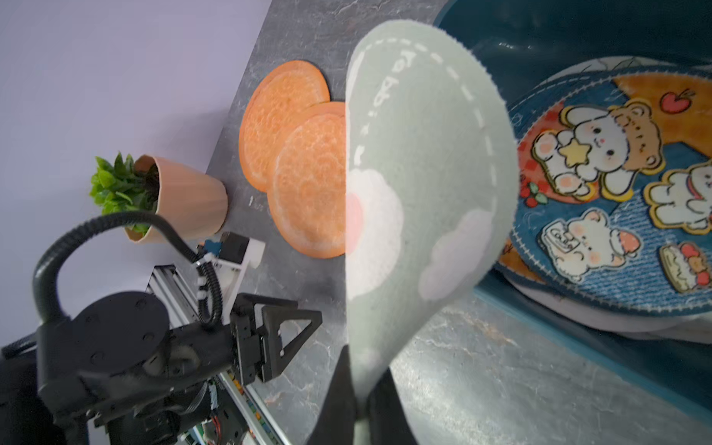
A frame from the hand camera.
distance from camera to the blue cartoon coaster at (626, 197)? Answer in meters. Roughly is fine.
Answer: approximately 0.20 m
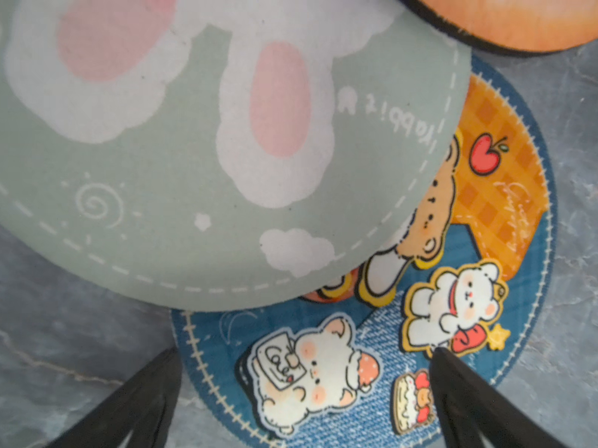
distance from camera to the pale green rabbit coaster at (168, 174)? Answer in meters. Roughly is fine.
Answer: approximately 0.08 m
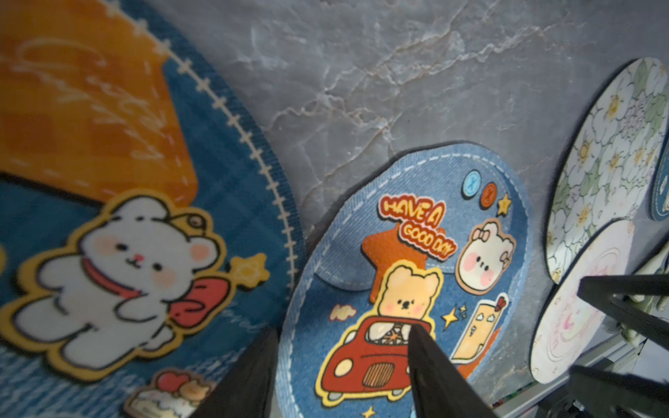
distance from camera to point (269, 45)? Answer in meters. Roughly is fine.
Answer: approximately 0.07 m
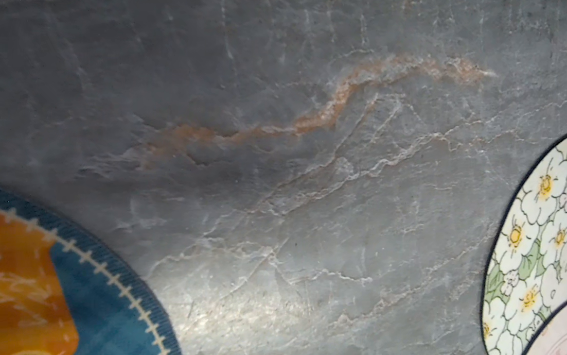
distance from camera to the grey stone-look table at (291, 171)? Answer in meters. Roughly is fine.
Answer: approximately 0.14 m
